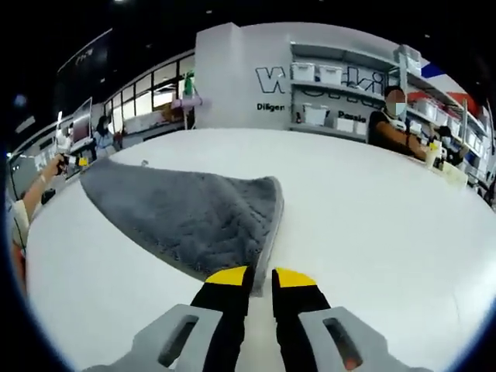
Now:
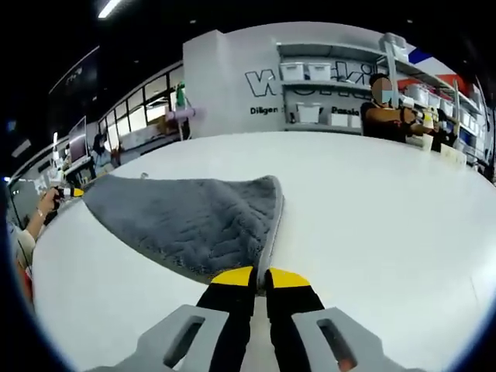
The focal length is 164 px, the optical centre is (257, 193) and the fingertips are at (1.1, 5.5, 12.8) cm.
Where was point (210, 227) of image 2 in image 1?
[209, 224]
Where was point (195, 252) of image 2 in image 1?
[192, 248]
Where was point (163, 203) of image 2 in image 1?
[163, 194]
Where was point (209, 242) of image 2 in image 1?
[207, 239]
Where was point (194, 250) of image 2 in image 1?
[192, 246]
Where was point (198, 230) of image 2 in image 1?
[197, 226]
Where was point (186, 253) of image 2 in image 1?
[182, 248]
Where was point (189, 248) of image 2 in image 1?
[186, 243]
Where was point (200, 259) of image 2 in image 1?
[197, 255]
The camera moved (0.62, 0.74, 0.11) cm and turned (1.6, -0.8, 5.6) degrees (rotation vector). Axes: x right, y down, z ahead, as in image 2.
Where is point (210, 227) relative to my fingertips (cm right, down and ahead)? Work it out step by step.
Match in image 1: (209, 224)
Lens distortion: small
Without the rotation = (209, 224) rotated by (-1.6, 0.8, -5.6) degrees = (215, 233)
Shift in y = 233 - 227 = 6 px, too small to triangulate
Depth ≈ 16.6 cm
Right of the camera ≈ -5.0 cm
Down from the camera ≈ 3.6 cm
Offset = (right, down, depth) - fingertips = (-5.0, 3.6, 16.6) - (1.1, 5.5, 12.8) = (-6.1, -1.9, 3.8) cm
Between the fingers? no
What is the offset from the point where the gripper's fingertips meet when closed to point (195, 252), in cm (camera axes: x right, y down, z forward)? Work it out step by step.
Match in image 1: (192, 248)
Lens distortion: small
Without the rotation = (192, 248) rotated by (-1.6, 0.8, -5.6) degrees = (200, 259)
Shift in y = 259 - 252 = 7 px, too small to triangulate
Depth ≈ 14.2 cm
Right of the camera ≈ -5.9 cm
Down from the camera ≈ 5.6 cm
Offset = (right, down, depth) - fingertips = (-5.9, 5.6, 14.2) - (1.1, 5.5, 12.8) = (-7.0, 0.1, 1.4) cm
Between the fingers? no
